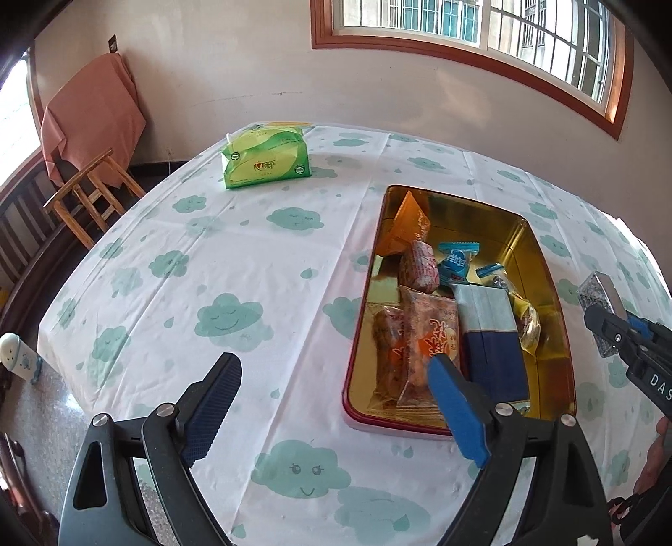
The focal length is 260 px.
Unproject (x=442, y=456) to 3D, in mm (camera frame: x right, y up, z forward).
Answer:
(78, -123, 145)

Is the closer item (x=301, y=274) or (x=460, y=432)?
(x=460, y=432)

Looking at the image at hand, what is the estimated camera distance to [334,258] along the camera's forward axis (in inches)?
10.32

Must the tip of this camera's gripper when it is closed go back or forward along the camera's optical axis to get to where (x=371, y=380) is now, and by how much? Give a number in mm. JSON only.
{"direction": "forward", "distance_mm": 52}

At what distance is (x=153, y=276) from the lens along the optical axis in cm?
25.4

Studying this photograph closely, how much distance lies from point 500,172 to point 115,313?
67.9cm

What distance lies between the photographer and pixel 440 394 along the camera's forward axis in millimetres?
94

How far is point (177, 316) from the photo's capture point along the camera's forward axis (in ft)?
0.725

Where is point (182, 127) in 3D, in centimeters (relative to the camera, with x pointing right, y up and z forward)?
(-106.5, 111.5, 133.7)

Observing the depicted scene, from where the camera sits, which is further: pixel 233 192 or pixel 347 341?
pixel 233 192

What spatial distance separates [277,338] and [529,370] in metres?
0.229

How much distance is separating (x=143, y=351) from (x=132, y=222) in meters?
0.259

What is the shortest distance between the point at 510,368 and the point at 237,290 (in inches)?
9.77

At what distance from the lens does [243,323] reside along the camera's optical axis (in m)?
0.217

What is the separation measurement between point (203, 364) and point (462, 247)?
0.872 ft

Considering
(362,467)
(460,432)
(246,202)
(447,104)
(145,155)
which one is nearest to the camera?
(460,432)

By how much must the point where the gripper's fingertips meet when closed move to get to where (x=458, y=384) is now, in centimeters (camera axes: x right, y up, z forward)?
(4.7, -0.2, -4.6)

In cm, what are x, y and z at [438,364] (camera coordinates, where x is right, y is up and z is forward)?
(4.5, -3.4, 10.1)

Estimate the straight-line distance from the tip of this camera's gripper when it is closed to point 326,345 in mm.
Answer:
75

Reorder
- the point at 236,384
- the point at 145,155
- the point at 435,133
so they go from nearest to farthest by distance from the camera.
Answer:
the point at 236,384
the point at 435,133
the point at 145,155

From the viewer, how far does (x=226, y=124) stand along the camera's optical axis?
1257 mm

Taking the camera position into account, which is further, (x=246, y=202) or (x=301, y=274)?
(x=246, y=202)

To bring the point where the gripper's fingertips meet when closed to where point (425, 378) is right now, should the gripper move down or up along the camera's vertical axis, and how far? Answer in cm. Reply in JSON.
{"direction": "down", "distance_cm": 2.3}

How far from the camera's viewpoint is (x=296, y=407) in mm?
173

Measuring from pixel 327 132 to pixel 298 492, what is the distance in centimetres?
60.5

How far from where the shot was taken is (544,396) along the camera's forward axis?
0.153m

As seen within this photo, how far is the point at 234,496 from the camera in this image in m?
0.127
